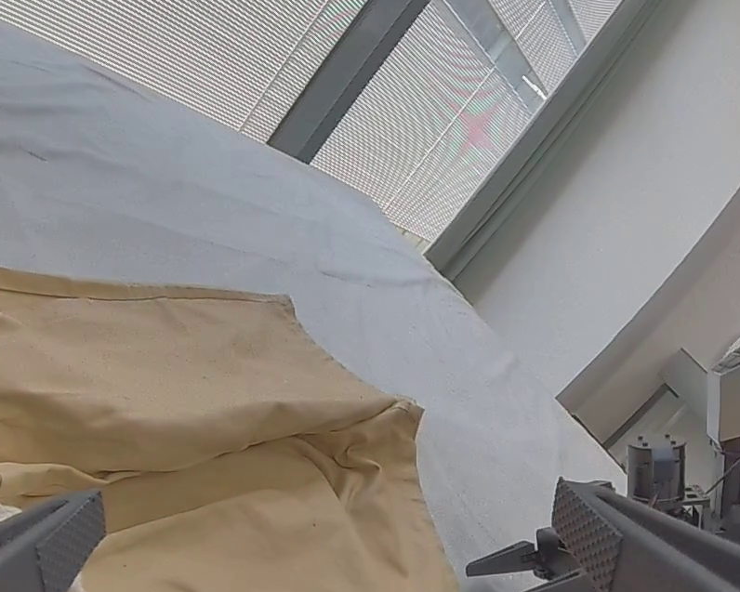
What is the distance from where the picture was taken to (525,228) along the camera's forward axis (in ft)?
7.158

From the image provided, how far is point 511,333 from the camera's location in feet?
7.116

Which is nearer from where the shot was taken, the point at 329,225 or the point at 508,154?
the point at 329,225

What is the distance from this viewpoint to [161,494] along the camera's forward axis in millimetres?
275

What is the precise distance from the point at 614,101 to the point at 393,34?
1.223 meters

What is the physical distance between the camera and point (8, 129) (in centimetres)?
46.4

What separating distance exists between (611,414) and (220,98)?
7.991 feet

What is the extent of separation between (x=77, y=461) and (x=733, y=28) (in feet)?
8.789

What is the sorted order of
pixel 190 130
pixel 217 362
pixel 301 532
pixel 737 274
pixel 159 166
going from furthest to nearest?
pixel 737 274 > pixel 190 130 > pixel 159 166 > pixel 217 362 > pixel 301 532

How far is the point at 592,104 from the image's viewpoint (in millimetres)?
2033

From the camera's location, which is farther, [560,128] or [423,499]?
[560,128]

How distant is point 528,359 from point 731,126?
4.435ft

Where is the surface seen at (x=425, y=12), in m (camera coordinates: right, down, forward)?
(0.198, -0.925, 1.425)

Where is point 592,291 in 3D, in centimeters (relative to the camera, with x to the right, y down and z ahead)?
(97.1, -1.0, 202.0)

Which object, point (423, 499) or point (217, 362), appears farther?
point (423, 499)

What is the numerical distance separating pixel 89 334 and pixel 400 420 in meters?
0.311

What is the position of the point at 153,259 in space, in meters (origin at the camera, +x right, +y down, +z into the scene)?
(-0.236, -0.038, 0.494)

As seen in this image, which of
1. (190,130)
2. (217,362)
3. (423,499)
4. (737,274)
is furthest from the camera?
(737,274)

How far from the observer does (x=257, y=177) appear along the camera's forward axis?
1017mm

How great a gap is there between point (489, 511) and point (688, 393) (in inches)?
74.50

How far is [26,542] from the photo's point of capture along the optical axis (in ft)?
0.204

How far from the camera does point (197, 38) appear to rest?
1148 mm

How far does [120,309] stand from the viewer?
0.386 meters
